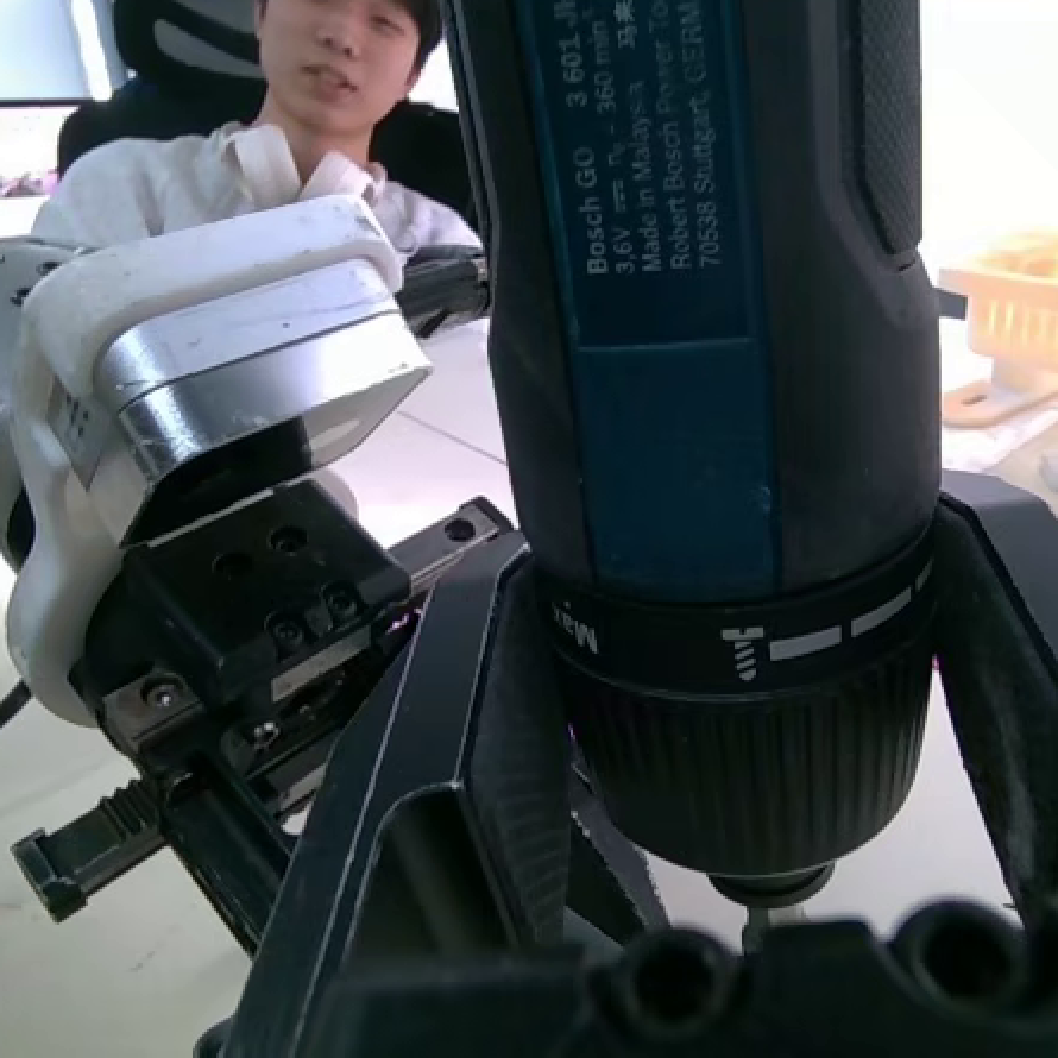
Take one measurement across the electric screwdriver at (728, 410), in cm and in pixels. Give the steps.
Real span ≈ 3.6 cm
Endpoints: (503, 422), (938, 400)
Apparent span = sqrt((938 - 503)^2 + (422 - 400)^2) = 436 px
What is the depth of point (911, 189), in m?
0.068
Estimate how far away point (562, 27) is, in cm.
6.1
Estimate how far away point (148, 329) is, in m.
0.101
